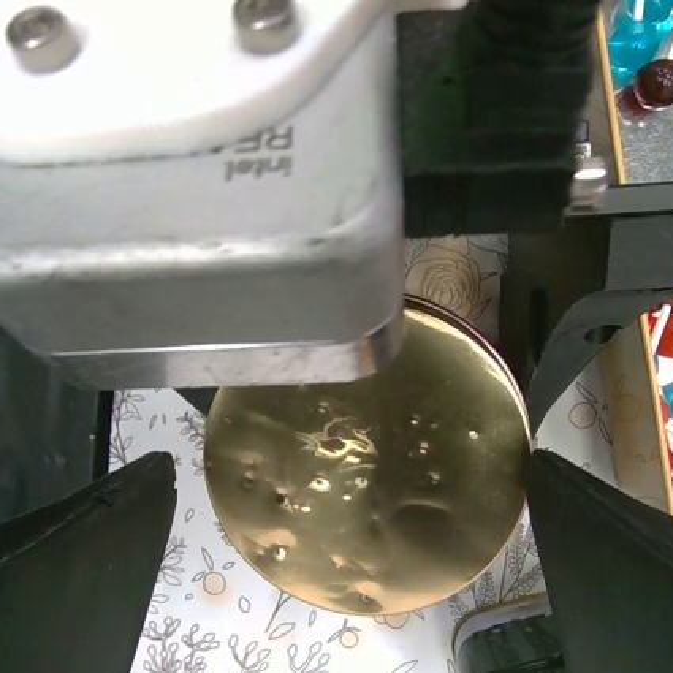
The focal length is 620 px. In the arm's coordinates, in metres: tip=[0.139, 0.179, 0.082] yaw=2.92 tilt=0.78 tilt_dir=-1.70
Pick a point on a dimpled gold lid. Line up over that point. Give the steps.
Dimpled gold lid: pixel (371, 494)
Spot straight below the gripper: (351, 463)
Error right in the picture ≈ 0.005 m
Error up in the picture ≈ -0.007 m
Picture right, in the arm's axes = (cos(yaw), sin(yaw)) = (cos(2.92), sin(2.92)) = (-0.976, 0.220)
Picture up, in the arm's axes = (-sin(yaw), cos(yaw)) = (-0.220, -0.976)
Move = error right × picture right + error up × picture up = 0.005 × (-0.976, 0.220) + (-0.007) × (-0.220, -0.976) = (-0.003, 0.008) m
Goal = tip + move = (0.139, 0.179) + (-0.003, 0.008) = (0.136, 0.187) m
Length of the move = √((-0.003)² + 0.008²) = 0.009 m
Lined up already (within 0.02 m)? 0.009 < 0.02, so yes
